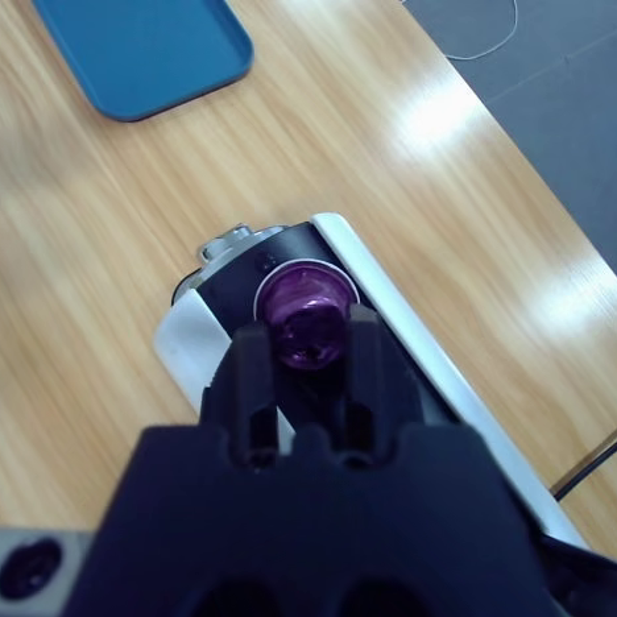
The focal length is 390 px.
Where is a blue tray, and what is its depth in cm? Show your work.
Position in the image: (140, 56)
Endpoints: (67, 60), (251, 60)
Apparent size = 251 - 67 = 184 px
Actual size ≈ 17.2 cm
Distance = focal length * actual size / apparent size = 390 * 17.2 / 184 = 36.5 cm
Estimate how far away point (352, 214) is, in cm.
38.3
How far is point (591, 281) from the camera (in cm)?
41.0
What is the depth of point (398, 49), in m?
0.424
